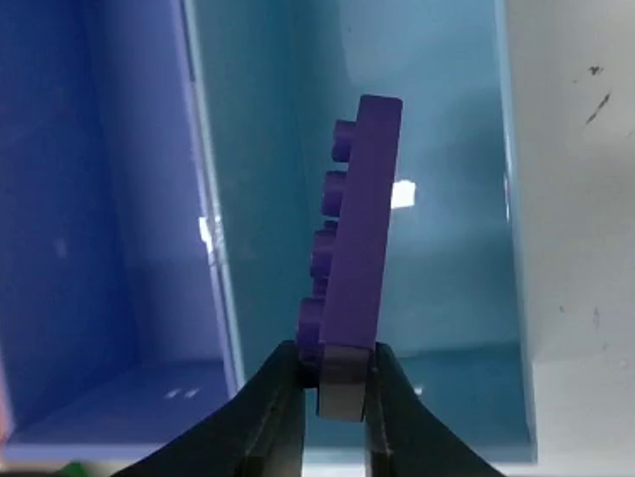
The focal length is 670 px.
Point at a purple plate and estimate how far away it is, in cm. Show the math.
Position in the image: (355, 236)
Edge pixels: (313, 252), (384, 261)
Size in the image = sqrt((384 - 313)^2 + (261 - 252)^2) = 72 px
Real size ≈ 1.4 cm
Distance = focal length * real size / size in the image = 670 * 1.4 / 72 = 13.0 cm
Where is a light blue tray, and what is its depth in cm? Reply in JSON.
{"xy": [431, 74], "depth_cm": 21.7}
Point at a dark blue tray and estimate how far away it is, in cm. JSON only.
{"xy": [57, 91], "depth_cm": 21.9}
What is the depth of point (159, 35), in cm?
23.7
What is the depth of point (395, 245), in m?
0.230
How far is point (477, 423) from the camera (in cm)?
17.9
